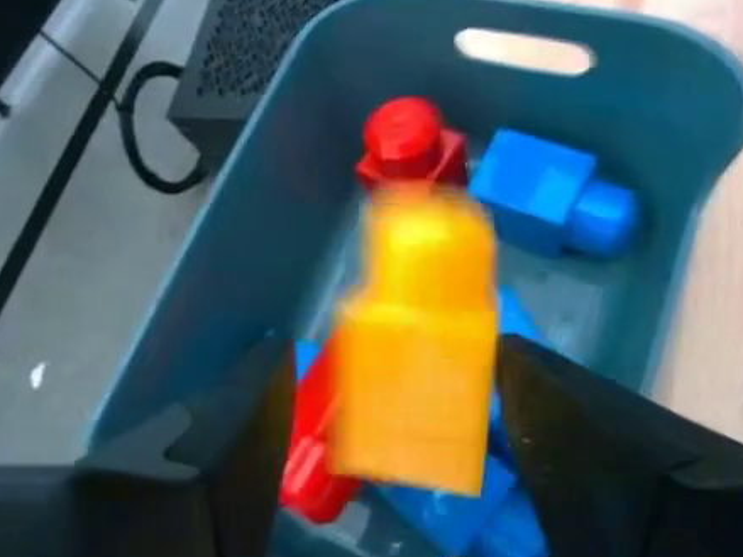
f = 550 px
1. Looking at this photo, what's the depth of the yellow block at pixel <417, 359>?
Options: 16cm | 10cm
10cm
